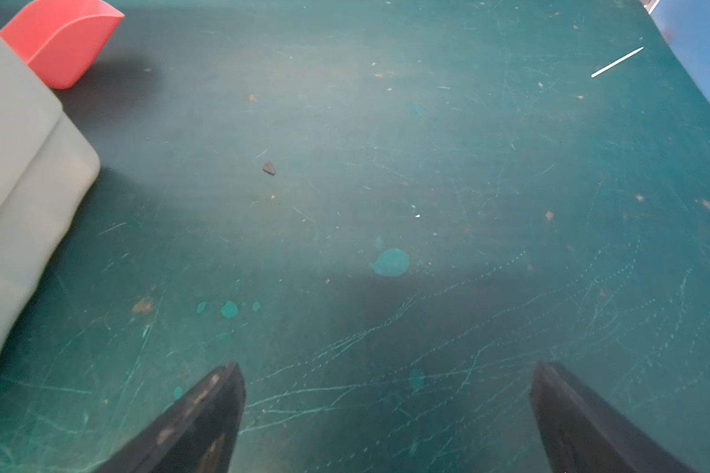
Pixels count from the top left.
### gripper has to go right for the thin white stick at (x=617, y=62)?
Yes

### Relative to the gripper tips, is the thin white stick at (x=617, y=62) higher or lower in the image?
Higher

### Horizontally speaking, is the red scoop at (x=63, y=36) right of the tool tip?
No

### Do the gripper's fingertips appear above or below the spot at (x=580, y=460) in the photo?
Above

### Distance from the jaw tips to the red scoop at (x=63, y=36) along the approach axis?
18.4 cm

